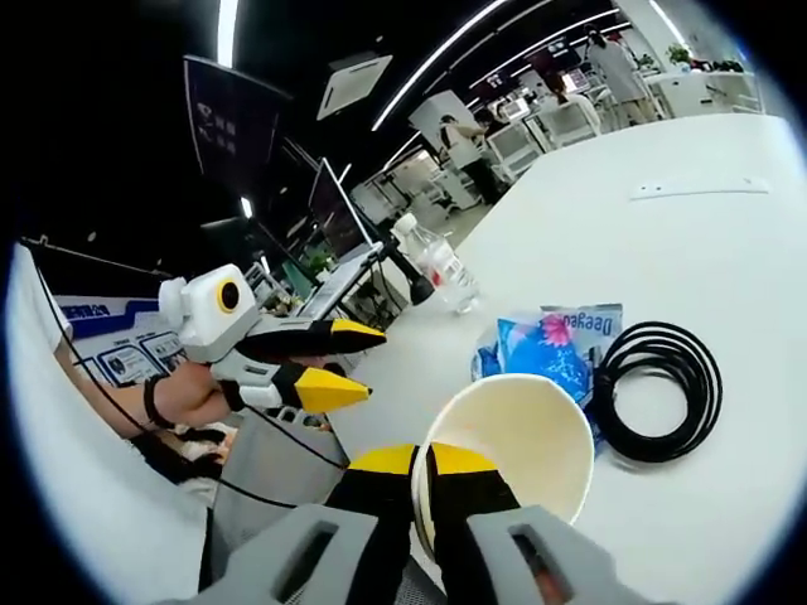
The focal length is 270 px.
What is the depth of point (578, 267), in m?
0.310
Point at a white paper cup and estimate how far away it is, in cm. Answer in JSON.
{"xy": [520, 421], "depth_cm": 10.6}
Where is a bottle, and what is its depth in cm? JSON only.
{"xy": [433, 255], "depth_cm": 37.4}
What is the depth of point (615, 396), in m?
0.166
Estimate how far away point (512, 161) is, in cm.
238.5
